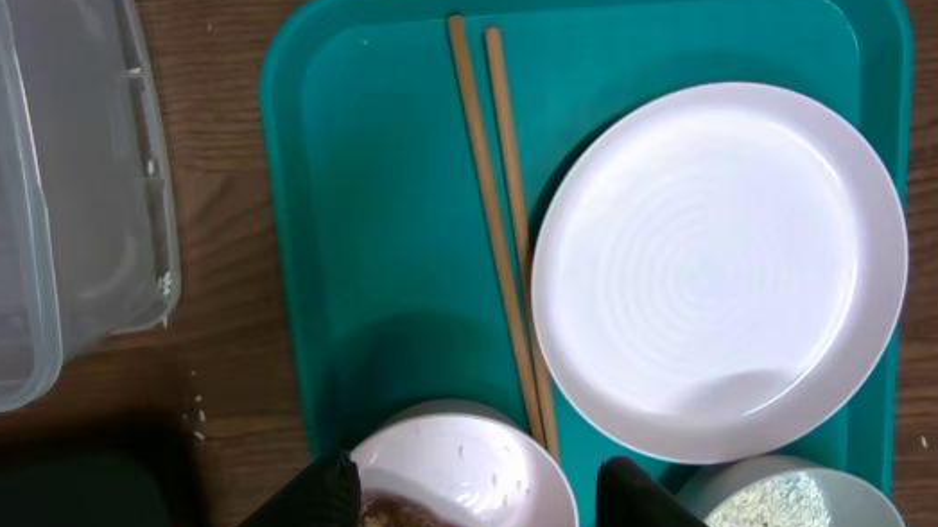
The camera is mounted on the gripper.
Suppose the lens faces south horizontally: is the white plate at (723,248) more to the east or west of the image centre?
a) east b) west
b) west
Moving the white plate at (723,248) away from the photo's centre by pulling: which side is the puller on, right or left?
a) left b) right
b) right
